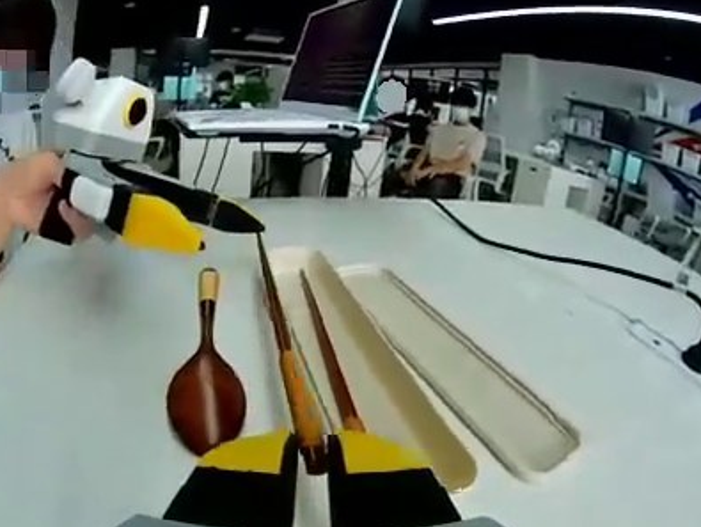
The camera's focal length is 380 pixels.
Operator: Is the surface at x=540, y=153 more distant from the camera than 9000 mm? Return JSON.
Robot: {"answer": false}
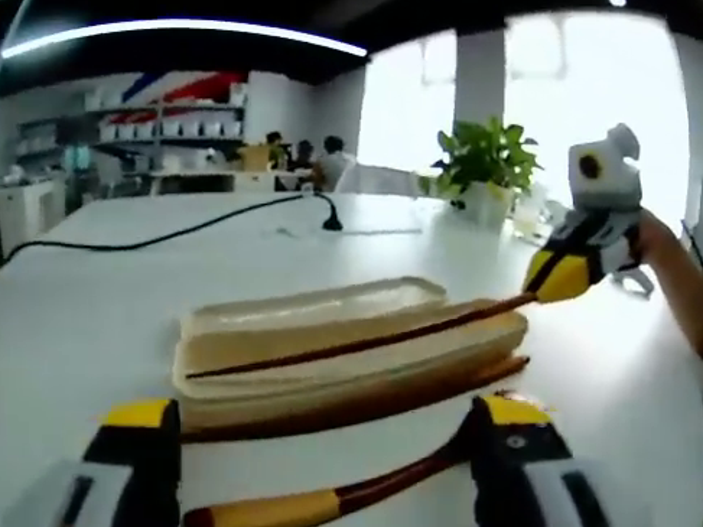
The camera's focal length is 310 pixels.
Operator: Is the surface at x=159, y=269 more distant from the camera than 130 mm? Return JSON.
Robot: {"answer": true}
